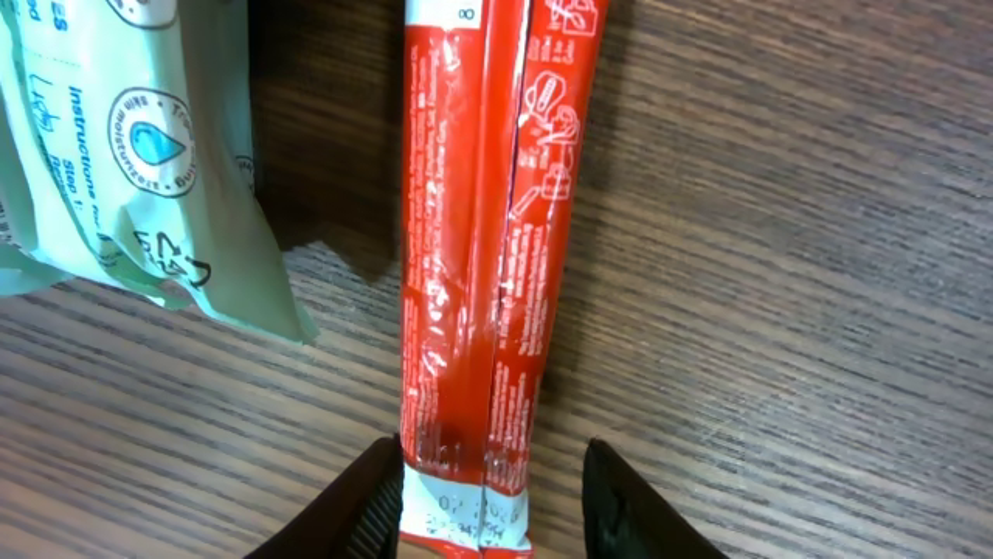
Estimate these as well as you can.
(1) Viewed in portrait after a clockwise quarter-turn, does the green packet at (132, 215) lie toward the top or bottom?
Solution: top
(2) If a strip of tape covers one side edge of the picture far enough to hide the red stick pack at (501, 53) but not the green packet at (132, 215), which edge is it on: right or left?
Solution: right
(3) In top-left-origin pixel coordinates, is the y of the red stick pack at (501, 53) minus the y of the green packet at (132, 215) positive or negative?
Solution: negative
